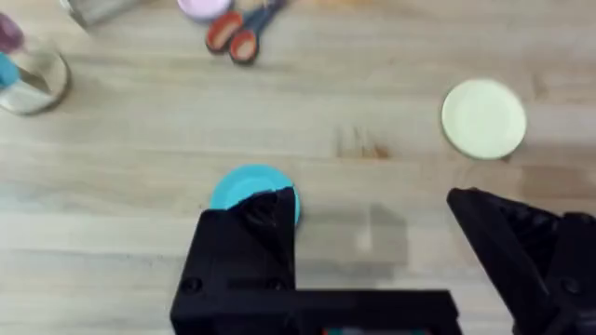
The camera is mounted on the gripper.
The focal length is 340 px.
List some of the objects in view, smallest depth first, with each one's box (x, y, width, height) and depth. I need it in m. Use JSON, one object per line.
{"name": "blue round lid", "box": [210, 165, 90, 59], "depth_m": 0.445}
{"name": "pale green round lid", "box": [441, 79, 86, 80], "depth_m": 0.468}
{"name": "scissors with orange handles", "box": [206, 0, 81, 65], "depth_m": 0.485}

